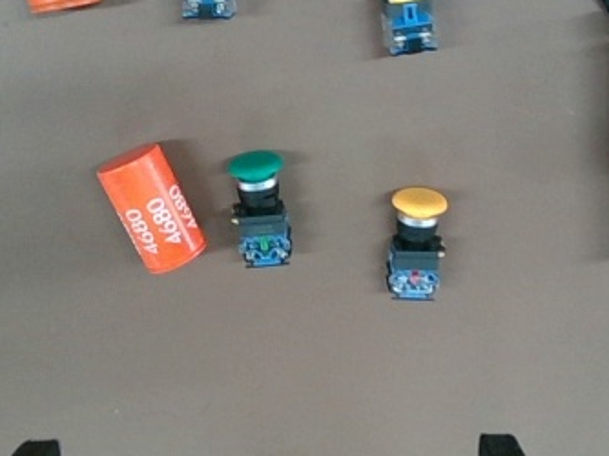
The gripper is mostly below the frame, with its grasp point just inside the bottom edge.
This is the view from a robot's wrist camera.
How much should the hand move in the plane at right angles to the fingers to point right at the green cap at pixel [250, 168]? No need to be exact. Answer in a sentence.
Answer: 1 in to the left and 2 in up should do it.
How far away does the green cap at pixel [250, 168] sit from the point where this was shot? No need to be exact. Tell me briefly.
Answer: Somewhere near 19 in.
